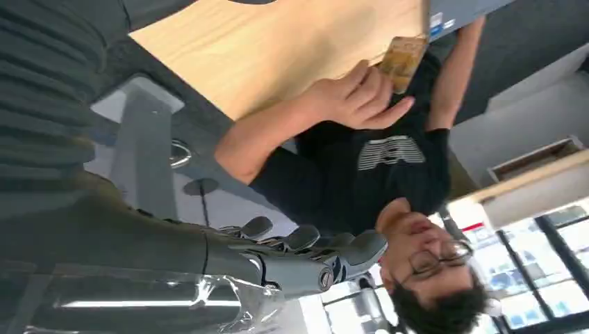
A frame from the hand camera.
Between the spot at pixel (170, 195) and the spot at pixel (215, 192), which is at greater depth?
the spot at pixel (215, 192)
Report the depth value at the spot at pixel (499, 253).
3.42m
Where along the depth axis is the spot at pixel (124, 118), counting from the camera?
1.31m
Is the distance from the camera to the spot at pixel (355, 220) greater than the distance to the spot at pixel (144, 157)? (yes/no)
no
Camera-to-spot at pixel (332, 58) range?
0.51m
